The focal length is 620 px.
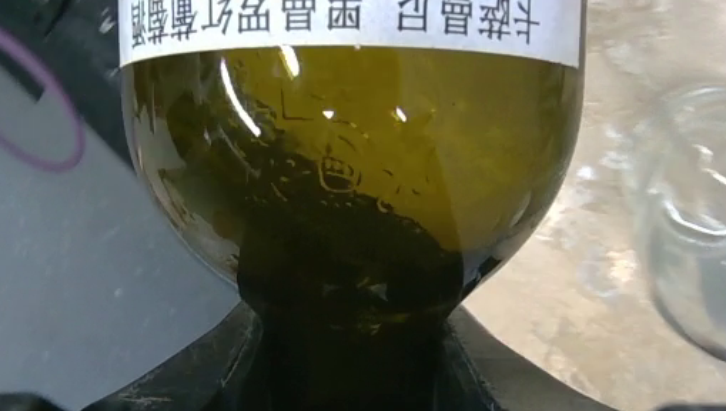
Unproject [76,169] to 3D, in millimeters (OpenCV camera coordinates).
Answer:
(-225, -29, 485)

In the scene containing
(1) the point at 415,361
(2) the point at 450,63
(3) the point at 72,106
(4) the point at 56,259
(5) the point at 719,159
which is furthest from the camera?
(4) the point at 56,259

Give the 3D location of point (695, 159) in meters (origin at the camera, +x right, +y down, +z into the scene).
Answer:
(0.190, -0.026, 0.353)

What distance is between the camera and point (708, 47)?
13.14 inches

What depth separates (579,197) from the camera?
38.2 cm

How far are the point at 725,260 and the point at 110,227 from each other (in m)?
0.430

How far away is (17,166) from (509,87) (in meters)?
0.519

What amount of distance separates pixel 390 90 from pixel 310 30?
1.2 cm

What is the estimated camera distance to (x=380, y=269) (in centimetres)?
8.9

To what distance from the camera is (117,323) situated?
20.79 inches

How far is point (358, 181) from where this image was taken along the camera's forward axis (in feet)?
0.265

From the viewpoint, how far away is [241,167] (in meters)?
0.082

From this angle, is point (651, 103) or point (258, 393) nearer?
point (258, 393)

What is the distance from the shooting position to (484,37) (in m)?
0.076

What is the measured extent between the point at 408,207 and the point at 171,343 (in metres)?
0.477

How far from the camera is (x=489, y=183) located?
0.086 meters

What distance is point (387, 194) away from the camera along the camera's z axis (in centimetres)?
8.2

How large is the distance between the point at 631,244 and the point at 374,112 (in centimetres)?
34.9

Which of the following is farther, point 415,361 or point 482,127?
point 415,361

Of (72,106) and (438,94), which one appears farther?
(72,106)

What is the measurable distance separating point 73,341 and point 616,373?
17.87 inches

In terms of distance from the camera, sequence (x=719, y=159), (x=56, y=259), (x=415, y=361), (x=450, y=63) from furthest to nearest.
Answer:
1. (x=56, y=259)
2. (x=719, y=159)
3. (x=415, y=361)
4. (x=450, y=63)

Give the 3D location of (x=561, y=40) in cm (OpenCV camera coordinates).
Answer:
(2.7, -2.3, 8.5)
